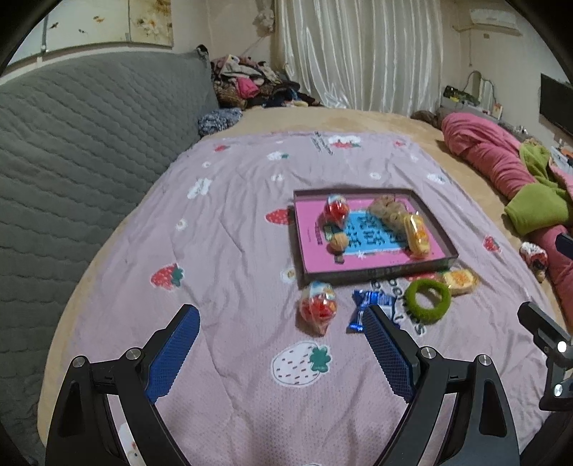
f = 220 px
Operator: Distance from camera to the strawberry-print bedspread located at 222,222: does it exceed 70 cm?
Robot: no
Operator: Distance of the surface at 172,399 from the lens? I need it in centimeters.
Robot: 20.1 cm
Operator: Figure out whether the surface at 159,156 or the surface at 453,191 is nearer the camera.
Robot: the surface at 453,191
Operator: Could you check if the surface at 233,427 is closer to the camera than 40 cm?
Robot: yes
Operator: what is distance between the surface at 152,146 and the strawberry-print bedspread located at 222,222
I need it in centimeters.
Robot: 53.5 cm
